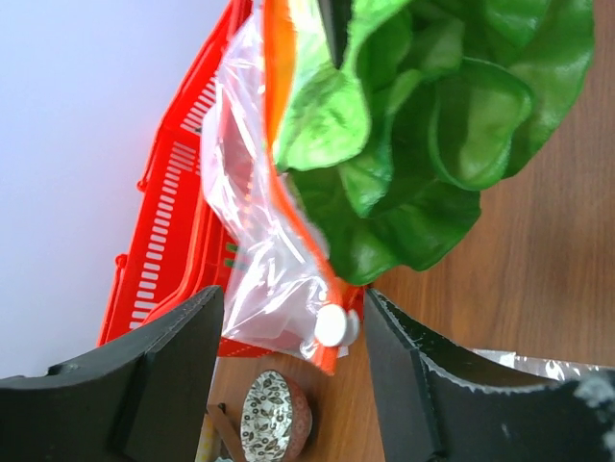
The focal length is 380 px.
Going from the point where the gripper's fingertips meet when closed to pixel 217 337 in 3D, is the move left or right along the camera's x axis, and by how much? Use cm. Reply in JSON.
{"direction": "left", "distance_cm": 2.8}

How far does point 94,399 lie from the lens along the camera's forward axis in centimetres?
5.9

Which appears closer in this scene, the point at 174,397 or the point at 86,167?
the point at 174,397

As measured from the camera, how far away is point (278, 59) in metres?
0.143

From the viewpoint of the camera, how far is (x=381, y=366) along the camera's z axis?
114 millimetres

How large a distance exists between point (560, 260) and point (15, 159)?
0.727 meters

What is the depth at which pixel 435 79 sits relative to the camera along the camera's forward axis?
112 mm

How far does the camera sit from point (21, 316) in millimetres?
568

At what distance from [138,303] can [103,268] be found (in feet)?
0.479

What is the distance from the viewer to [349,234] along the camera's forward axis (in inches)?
5.58

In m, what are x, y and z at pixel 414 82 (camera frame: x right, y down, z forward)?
(0.028, -0.042, 0.102)

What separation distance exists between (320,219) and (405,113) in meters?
0.046

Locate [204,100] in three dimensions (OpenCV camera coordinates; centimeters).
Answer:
(-19.1, -23.3, 65.2)

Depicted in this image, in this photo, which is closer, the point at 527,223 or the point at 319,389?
the point at 527,223

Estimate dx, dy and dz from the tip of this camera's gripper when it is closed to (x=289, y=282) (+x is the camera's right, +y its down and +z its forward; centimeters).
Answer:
(-0.2, -0.4, 1.3)

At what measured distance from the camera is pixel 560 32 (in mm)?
117

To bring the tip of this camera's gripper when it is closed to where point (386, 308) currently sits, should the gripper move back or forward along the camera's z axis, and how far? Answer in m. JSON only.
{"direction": "back", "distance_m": 0.030}

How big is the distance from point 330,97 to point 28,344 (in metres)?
0.668

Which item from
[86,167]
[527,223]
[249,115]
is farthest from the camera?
[86,167]

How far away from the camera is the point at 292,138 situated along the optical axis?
12.7 cm

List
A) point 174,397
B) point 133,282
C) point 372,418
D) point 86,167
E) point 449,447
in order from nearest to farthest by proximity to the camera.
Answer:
point 449,447 < point 174,397 < point 372,418 < point 133,282 < point 86,167

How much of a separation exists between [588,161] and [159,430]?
36.5 cm

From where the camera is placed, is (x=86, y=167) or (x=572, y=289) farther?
(x=86, y=167)

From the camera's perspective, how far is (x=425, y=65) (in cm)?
10.6

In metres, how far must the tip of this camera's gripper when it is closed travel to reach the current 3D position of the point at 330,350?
0.026

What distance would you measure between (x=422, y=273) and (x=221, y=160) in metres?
0.246

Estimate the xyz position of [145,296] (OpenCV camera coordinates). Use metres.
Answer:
(-0.250, 0.093, 0.554)
